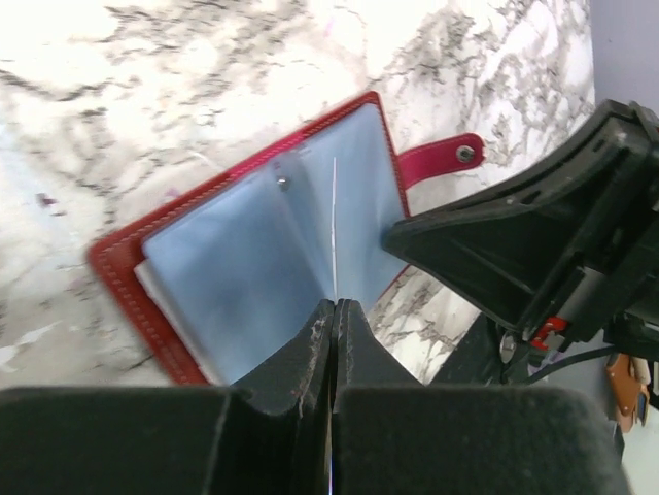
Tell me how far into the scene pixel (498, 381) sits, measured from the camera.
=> 15.0 in
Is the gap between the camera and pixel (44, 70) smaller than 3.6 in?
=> no
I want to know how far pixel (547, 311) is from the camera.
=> 7.4 in
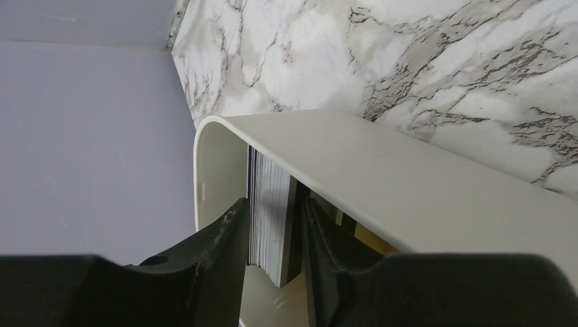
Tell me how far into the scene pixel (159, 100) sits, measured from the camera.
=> 15.6 in
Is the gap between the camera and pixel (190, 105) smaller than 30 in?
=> yes
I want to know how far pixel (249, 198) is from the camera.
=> 5.8 in
